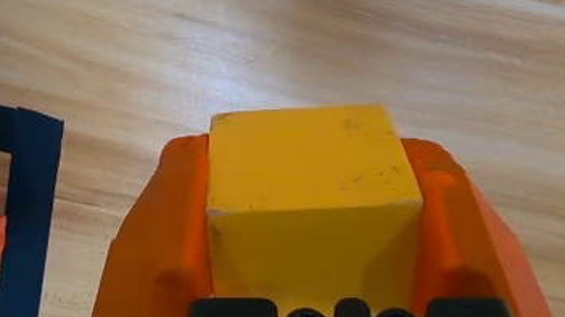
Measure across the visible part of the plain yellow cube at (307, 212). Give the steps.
Actual size ≈ 3.9 cm
Edges: (208, 218), (420, 206)
Size in pixels = √((420 - 208)² + (218 - 206)²) = 212 px
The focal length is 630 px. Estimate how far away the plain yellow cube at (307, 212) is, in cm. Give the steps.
Distance from the camera = focal length × actual size / size in pixels = 630 × 3.9 / 212 = 11.6 cm
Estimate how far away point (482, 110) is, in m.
0.24
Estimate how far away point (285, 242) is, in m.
0.12
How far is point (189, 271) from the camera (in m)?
0.10
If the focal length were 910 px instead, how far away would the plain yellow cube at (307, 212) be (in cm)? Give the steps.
Distance from the camera = focal length × actual size / size in pixels = 910 × 3.9 / 212 = 16.7 cm
